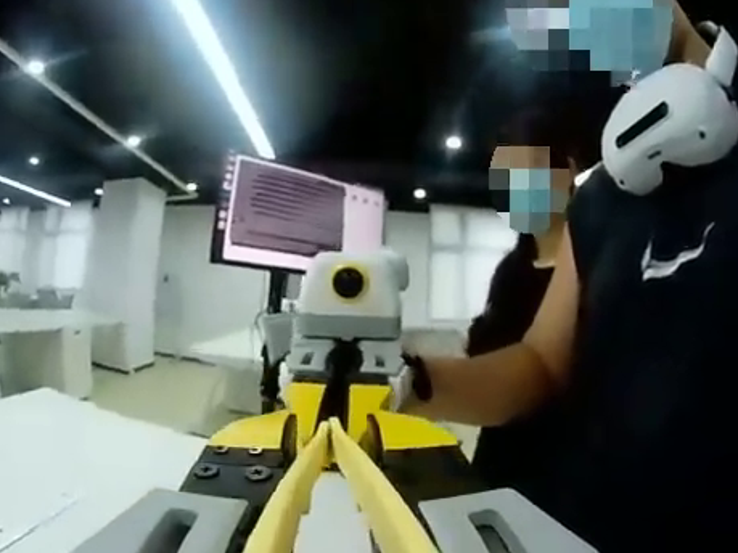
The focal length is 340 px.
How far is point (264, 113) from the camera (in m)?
3.063
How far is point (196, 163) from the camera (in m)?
4.037
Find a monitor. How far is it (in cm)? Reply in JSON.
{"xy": [282, 216], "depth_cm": 101.5}
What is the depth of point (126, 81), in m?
2.363
